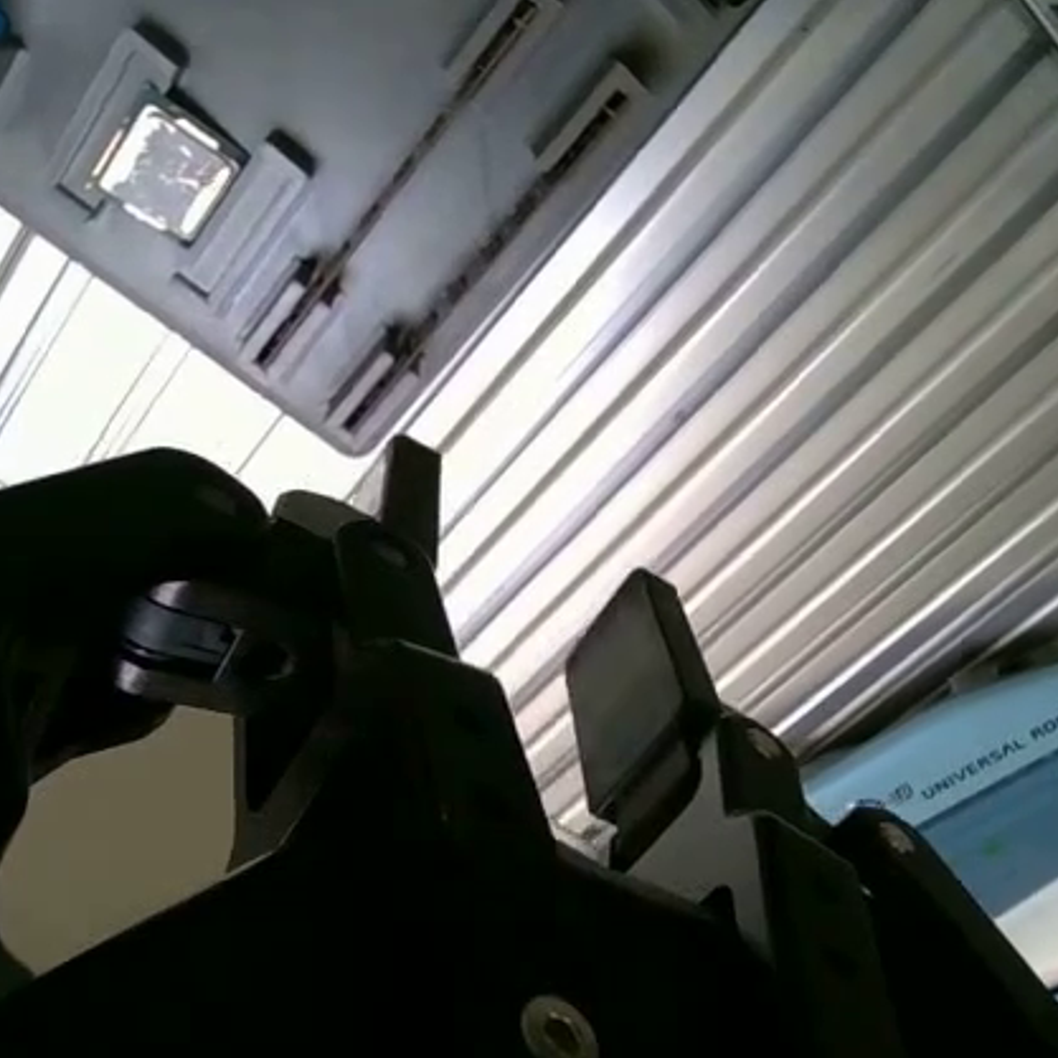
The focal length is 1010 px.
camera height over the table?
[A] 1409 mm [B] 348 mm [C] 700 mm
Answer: [B]
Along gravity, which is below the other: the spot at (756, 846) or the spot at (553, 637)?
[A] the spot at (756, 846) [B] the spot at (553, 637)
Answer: [B]
